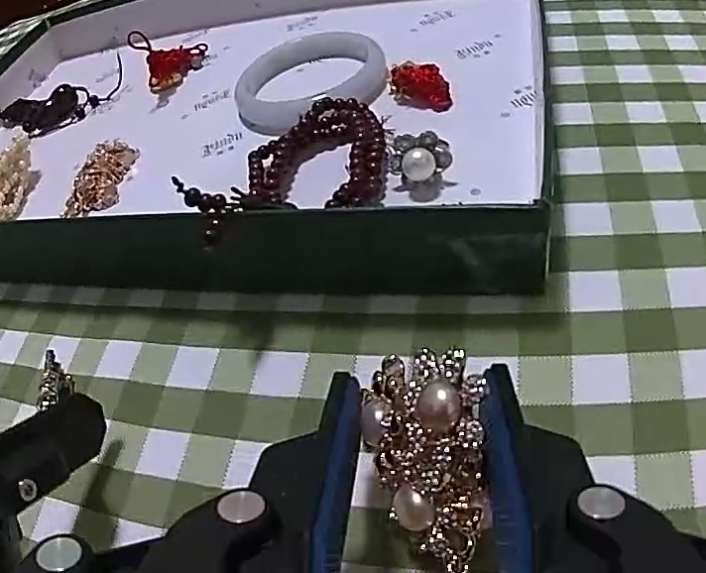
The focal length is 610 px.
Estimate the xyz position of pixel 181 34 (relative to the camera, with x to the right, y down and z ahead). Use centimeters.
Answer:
(-10.8, -15.2, 34.2)

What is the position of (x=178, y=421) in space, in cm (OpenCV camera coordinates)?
(-4.9, 3.8, 16.4)

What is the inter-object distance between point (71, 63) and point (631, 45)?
34.7 cm

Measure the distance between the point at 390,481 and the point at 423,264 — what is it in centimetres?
6.6

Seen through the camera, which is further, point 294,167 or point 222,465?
point 294,167

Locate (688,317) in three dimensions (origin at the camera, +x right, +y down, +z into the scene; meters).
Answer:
(0.089, 0.010, 0.145)

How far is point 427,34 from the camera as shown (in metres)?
0.269

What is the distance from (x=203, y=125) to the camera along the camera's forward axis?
10.27 inches

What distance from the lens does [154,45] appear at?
342 millimetres

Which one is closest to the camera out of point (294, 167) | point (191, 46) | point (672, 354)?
point (672, 354)

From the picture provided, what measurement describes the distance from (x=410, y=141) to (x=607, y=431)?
11.0 cm

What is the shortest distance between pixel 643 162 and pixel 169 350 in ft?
0.545

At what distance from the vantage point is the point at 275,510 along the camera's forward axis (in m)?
0.079

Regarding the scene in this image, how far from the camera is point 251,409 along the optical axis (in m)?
0.161

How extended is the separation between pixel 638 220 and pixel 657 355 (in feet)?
0.160

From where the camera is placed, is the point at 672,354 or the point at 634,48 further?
the point at 634,48

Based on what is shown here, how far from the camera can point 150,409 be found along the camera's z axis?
0.552ft

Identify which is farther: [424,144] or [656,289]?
[424,144]

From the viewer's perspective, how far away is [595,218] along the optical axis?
6.89 inches

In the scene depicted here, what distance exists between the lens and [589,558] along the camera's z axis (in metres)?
0.067

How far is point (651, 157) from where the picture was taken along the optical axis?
0.610 ft

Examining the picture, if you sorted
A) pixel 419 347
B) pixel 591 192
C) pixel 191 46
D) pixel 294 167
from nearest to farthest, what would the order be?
pixel 419 347
pixel 591 192
pixel 294 167
pixel 191 46

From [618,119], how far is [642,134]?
0.012 m
